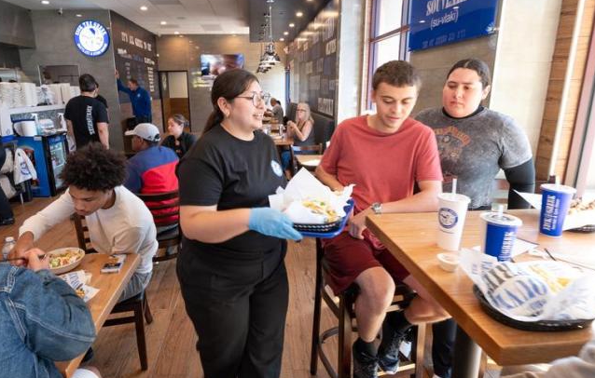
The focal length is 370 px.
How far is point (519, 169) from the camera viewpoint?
2183 mm

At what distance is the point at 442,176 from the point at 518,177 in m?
0.43

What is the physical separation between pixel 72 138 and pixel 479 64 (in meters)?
7.15

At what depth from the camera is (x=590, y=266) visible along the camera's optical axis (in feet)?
3.74

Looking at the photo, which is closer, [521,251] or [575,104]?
[521,251]

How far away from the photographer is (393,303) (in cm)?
172

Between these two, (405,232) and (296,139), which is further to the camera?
(296,139)

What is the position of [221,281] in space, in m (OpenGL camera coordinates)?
(-0.31, -0.37, -1.48)

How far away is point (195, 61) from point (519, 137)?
13.4m

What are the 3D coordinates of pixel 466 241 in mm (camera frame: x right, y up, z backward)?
(570, -178, -1336)

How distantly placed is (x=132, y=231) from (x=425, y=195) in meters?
1.55

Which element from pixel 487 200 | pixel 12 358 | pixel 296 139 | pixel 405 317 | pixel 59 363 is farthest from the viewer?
pixel 296 139

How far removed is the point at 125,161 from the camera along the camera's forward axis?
2.09 meters

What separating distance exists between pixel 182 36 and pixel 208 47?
41.2 inches

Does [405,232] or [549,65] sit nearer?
[405,232]

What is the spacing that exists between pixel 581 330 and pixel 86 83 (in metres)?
6.30

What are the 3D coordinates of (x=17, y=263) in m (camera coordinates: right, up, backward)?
(-1.19, -0.32, -1.47)

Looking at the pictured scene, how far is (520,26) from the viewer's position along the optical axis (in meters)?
2.46

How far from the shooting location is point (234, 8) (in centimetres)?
905

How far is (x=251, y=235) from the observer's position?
148 centimetres

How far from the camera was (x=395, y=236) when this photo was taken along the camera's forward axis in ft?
4.46

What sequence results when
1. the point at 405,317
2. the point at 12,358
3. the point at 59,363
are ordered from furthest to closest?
the point at 405,317, the point at 59,363, the point at 12,358

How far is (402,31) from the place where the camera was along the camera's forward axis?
14.8 ft
